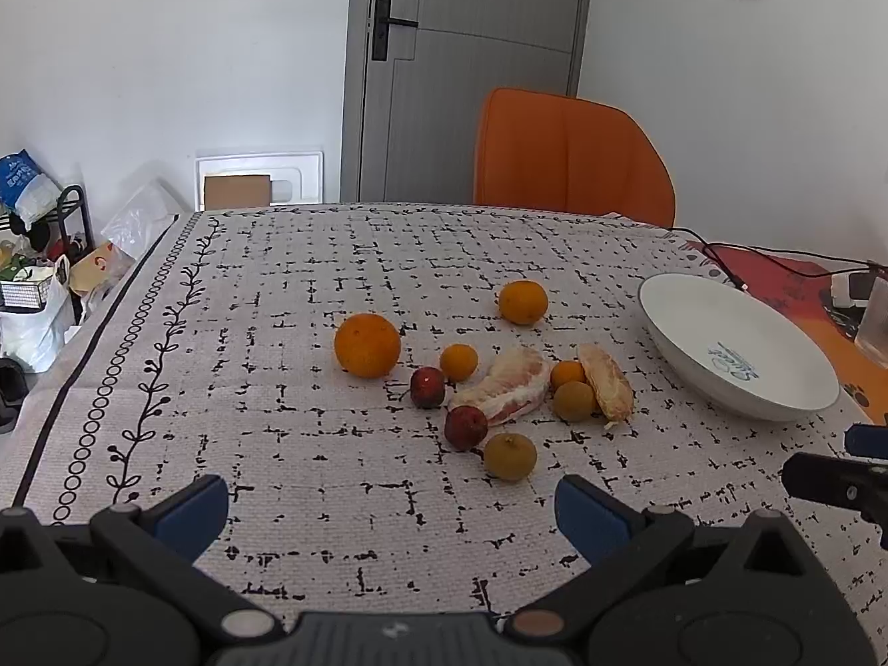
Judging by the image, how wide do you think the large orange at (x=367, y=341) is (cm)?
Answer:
4.1 cm
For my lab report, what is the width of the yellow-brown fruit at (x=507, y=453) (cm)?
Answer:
2.8 cm
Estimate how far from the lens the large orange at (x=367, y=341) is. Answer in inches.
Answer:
11.9 in
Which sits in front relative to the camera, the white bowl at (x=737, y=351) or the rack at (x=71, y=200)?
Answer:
The white bowl
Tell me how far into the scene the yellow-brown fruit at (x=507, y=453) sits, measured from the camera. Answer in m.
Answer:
0.247 m
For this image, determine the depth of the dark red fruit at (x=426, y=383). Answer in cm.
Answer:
29.0 cm
